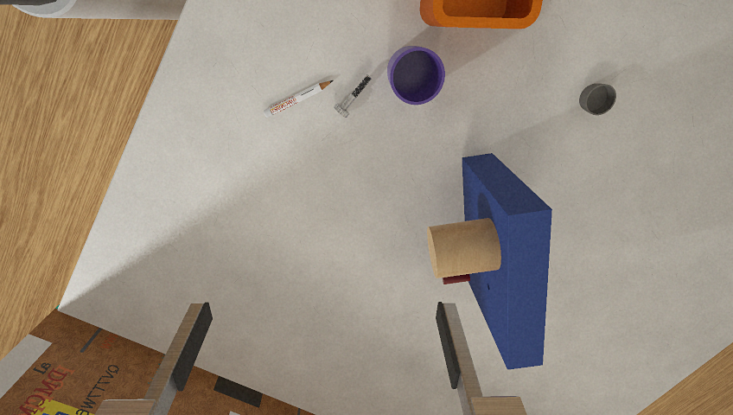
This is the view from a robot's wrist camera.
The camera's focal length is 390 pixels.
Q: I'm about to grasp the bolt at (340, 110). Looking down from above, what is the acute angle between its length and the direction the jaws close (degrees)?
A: 50
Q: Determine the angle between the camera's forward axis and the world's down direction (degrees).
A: 25
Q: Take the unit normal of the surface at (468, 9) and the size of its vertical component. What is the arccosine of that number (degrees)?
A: 0
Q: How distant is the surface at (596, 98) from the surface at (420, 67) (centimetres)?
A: 21.2
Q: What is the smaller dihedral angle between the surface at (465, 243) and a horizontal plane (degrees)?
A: 42
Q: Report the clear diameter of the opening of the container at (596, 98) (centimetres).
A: 3.1
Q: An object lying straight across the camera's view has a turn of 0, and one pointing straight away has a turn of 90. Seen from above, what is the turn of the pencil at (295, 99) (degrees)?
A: 25
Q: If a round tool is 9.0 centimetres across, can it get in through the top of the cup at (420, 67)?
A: No.
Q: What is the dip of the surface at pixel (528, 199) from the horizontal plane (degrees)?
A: 90
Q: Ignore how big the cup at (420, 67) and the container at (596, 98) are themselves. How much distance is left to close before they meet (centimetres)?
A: 17.4
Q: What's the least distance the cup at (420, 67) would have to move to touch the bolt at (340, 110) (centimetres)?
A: 1.7
